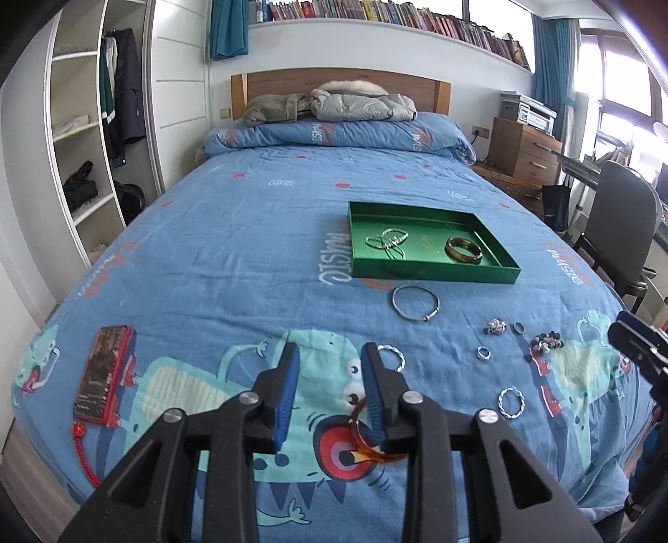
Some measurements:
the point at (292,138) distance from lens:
119.4 cm
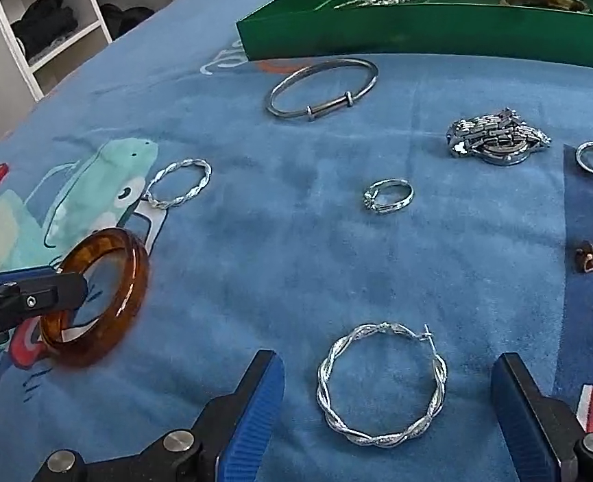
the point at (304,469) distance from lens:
11.0 cm
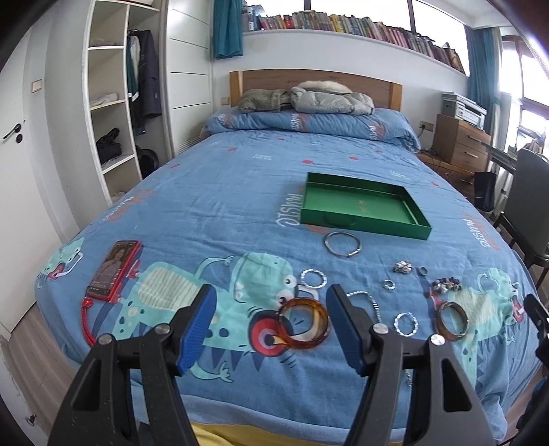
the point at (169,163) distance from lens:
91.1 cm
